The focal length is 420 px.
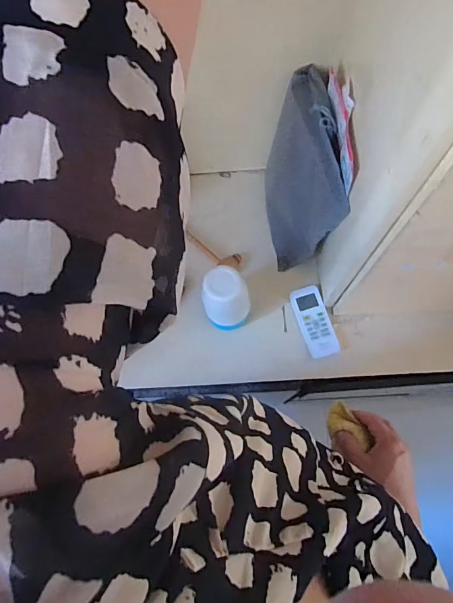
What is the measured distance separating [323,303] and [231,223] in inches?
10.98

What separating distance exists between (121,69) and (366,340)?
0.719 metres

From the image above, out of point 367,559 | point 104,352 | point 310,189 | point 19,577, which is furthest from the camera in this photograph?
point 310,189

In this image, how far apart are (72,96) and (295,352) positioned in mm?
702

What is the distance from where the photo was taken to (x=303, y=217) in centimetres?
68.1

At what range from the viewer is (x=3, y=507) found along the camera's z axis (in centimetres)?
9.3

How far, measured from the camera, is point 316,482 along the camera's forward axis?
0.274 m

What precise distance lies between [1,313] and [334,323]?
711 mm

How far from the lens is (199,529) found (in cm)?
17.6

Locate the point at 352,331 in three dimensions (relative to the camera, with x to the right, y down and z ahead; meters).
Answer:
(0.232, 0.055, 0.762)

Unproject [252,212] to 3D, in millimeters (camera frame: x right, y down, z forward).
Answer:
(55, -189, 883)

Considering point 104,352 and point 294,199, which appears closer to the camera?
point 104,352

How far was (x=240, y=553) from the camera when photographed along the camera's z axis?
0.182 meters

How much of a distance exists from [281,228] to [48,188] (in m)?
0.692

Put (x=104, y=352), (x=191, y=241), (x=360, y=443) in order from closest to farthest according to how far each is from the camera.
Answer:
1. (x=104, y=352)
2. (x=360, y=443)
3. (x=191, y=241)

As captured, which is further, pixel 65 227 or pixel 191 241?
pixel 191 241

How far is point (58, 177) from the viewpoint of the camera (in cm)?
10.6

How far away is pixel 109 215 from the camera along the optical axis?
0.113m

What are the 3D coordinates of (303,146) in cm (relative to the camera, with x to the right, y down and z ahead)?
(11.6, -23.2, 62.2)

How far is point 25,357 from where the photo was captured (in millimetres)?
107

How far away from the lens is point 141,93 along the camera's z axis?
11.6 cm

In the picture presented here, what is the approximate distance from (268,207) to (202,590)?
730mm

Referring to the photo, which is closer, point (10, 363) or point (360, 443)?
point (10, 363)
